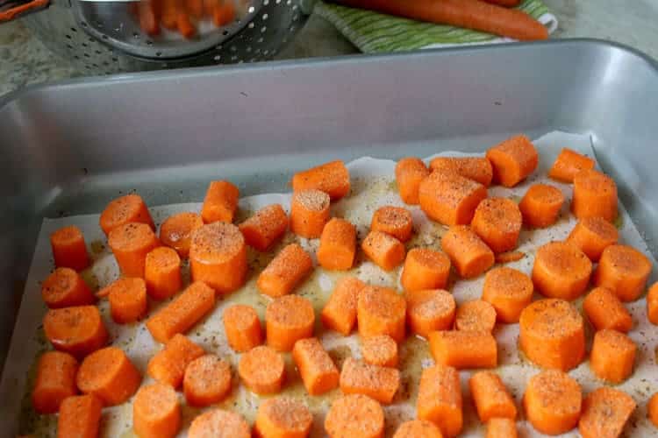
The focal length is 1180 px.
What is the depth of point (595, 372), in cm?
52.1
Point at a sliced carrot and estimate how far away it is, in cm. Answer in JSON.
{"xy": [552, 334], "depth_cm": 51.6}
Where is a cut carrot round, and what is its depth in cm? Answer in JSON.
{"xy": [218, 257], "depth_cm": 54.6}
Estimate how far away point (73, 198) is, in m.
0.608
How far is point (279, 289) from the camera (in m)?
0.549
